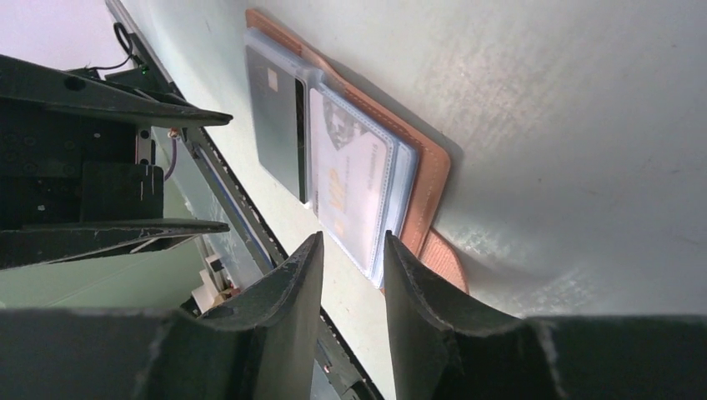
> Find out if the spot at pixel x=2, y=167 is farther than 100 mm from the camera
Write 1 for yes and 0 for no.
1
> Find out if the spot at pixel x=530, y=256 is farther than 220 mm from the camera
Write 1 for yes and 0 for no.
0
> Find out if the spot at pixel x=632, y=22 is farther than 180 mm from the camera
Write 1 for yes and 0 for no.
0
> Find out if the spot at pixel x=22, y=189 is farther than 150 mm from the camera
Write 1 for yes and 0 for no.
1
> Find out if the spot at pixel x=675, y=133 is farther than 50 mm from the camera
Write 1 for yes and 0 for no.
1
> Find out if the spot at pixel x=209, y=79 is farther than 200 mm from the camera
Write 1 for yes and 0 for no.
1
